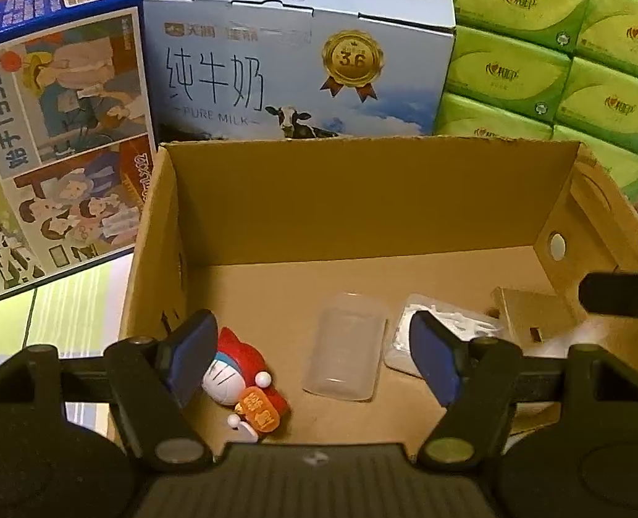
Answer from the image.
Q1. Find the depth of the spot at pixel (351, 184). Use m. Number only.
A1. 0.33

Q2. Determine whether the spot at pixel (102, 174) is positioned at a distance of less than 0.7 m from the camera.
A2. yes

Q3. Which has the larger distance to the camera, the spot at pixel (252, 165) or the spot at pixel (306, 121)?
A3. spot at pixel (306, 121)

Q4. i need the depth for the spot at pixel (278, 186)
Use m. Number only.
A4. 0.32

